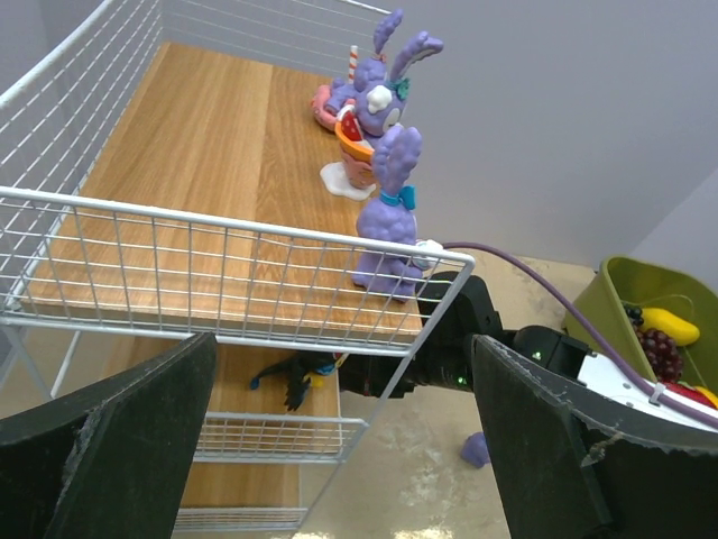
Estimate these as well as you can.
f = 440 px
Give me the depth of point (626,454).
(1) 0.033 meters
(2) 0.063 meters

2

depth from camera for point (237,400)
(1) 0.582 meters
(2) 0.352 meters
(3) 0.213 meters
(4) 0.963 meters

2

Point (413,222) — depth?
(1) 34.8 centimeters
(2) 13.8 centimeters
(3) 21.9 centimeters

3

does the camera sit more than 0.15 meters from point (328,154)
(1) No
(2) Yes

2

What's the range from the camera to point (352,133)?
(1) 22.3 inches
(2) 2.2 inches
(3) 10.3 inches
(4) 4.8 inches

3

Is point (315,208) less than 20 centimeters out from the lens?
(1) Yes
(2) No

2

